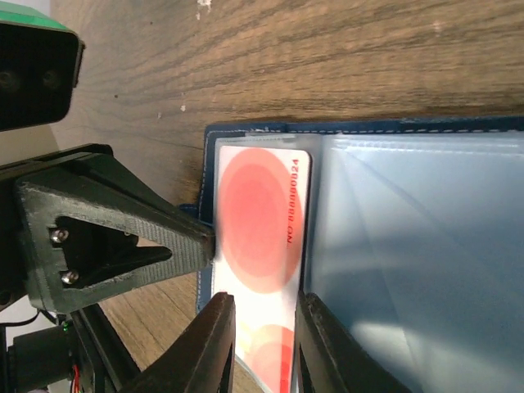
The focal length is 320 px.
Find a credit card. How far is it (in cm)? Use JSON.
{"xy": [260, 187], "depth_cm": 11.3}
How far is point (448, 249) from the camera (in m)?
0.07
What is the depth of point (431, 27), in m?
0.08
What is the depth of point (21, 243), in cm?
13.6
